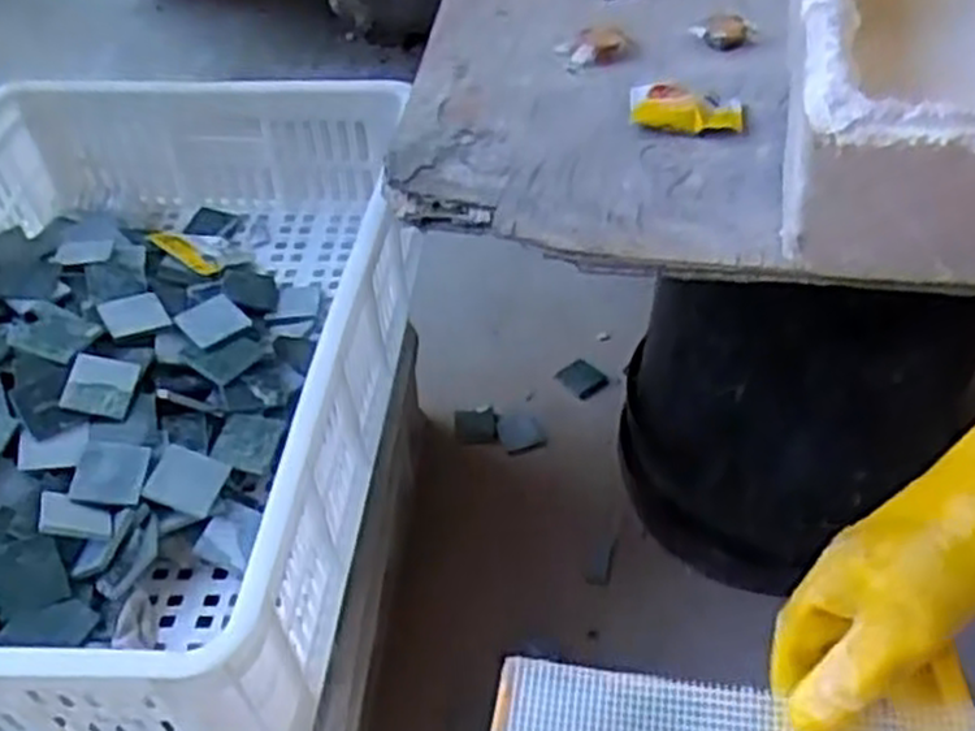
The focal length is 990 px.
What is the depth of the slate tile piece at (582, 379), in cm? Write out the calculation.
Edges: (567, 365), (597, 392)
Physical span ≈ 5.2 cm
Span in the image = sqrt((597 - 567)^2 + (392 - 365)^2) = 40 px
Depth = focal length * physical span / span in the image = 990 * 5.2 / 40 = 128.7 cm
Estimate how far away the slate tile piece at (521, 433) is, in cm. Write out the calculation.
Edges: (497, 436), (546, 436)
Physical span ≈ 5.8 cm
Span in the image = 546 - 497 = 49 px
Depth = focal length * physical span / span in the image = 990 * 5.8 / 49 = 117.2 cm
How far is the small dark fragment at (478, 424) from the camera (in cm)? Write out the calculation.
Edges: (454, 426), (497, 426)
Physical span ≈ 5.3 cm
Span in the image = 497 - 454 = 43 px
Depth = focal length * physical span / span in the image = 990 * 5.3 / 43 = 122.0 cm
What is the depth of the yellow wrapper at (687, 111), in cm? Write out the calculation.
Edges: (629, 102), (744, 117)
Physical span ≈ 9.2 cm
Span in the image = sqrt((744 - 629)^2 + (117 - 102)^2) = 116 px
Depth = focal length * physical span / span in the image = 990 * 9.2 / 116 = 78.5 cm
